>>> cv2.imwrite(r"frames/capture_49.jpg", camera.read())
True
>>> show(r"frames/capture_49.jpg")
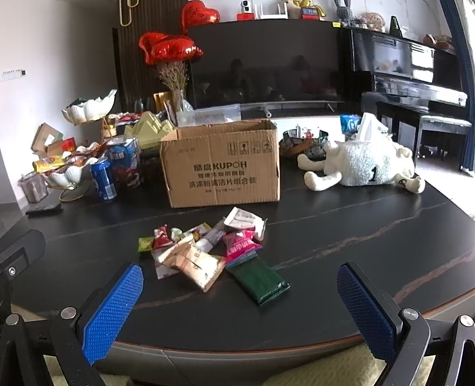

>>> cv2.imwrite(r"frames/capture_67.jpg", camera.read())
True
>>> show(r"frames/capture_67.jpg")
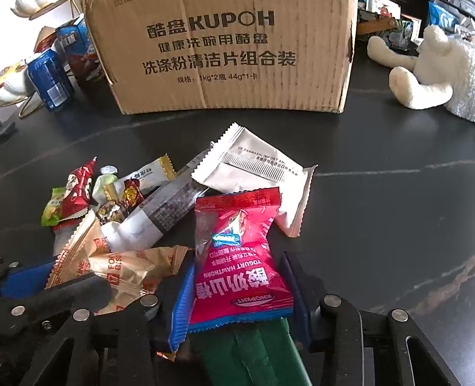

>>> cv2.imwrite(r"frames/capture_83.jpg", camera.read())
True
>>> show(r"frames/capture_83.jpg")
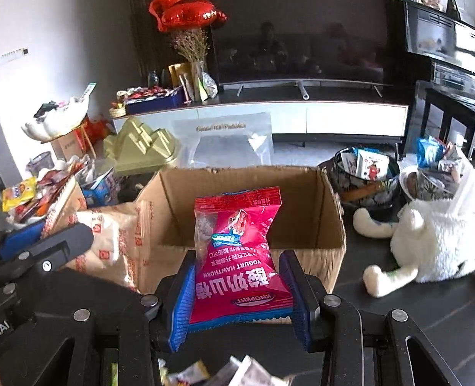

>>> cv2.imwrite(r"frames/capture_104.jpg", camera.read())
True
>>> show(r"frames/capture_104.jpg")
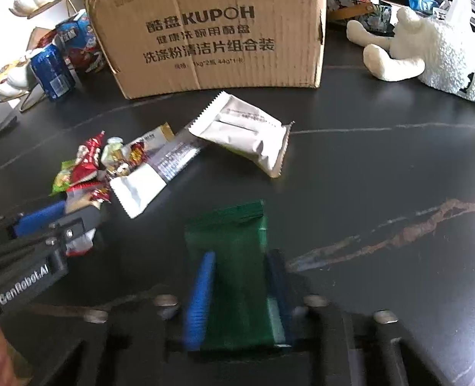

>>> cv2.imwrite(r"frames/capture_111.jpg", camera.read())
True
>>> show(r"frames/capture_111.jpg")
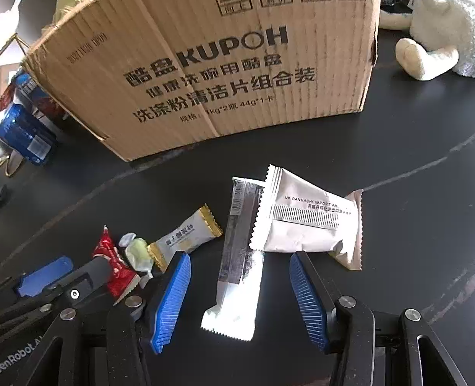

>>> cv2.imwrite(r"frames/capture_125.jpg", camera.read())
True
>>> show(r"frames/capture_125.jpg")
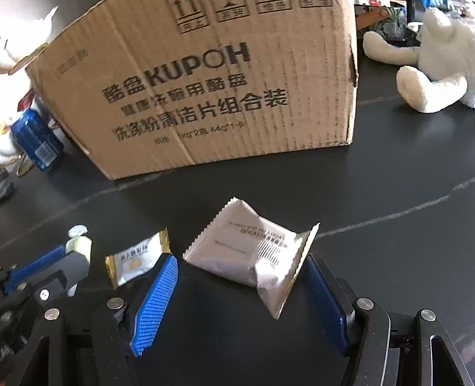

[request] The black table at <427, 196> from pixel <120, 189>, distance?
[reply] 26.1 cm.
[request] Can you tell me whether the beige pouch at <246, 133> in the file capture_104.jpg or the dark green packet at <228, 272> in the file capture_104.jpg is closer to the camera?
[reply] The dark green packet.
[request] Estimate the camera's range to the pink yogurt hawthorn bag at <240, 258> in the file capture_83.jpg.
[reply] 9.5 cm.
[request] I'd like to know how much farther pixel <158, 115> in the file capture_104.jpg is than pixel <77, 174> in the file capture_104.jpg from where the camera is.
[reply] 5.1 cm.
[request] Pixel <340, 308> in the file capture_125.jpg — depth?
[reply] 7.1 cm.
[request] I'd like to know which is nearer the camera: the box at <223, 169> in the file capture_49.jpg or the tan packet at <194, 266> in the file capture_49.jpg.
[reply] The tan packet.
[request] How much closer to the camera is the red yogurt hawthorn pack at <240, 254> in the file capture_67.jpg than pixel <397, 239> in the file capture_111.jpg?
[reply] 3.6 cm.
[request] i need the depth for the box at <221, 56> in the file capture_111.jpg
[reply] 12.2 cm.
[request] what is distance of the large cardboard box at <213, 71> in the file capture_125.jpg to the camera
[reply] 12.4 cm.
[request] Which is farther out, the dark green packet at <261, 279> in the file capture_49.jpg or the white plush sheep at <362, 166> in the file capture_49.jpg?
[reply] The white plush sheep.
